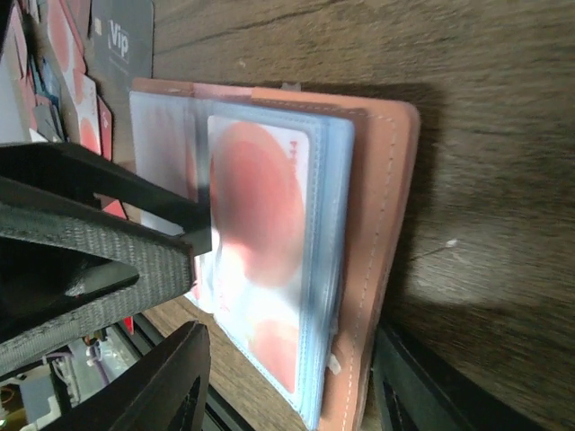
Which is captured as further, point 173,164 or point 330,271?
point 173,164

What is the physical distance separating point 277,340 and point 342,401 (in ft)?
0.090

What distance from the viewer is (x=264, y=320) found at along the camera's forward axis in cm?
12.0

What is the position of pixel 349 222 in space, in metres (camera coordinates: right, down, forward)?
(0.015, 0.002, 0.086)

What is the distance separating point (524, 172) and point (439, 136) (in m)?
0.018

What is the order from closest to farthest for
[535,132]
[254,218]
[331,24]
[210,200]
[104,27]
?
[535,132], [331,24], [254,218], [210,200], [104,27]

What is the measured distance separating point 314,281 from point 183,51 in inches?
4.35

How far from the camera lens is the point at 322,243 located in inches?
3.53

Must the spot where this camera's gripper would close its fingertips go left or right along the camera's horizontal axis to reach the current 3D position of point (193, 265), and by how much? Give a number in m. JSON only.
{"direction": "left", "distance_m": 0.030}

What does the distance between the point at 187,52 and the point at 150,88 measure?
0.033 metres

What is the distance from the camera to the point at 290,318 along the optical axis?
0.108 metres

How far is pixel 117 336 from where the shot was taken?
35.1cm

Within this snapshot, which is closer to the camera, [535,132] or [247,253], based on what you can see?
[535,132]

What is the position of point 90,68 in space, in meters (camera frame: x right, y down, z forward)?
(-0.137, -0.103, 0.242)

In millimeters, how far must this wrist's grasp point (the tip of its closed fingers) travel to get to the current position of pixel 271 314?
22

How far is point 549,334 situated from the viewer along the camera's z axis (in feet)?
0.219

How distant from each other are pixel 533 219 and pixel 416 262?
27 mm

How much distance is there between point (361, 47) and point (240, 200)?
5.9cm

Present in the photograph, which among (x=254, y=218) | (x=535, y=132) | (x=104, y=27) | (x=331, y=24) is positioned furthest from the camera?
(x=104, y=27)

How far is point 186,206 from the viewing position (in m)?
0.139

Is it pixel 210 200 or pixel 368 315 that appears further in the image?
pixel 210 200

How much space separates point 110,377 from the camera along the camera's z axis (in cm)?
42.6

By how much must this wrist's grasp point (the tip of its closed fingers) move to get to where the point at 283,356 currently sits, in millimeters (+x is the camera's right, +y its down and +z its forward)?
(-2, 12, 20)

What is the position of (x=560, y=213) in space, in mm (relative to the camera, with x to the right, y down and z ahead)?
(49, 0, 61)

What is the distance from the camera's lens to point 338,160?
80 millimetres

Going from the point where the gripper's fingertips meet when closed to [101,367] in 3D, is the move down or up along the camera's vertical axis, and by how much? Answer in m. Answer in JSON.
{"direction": "down", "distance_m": 0.160}

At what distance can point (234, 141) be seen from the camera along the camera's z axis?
112 millimetres
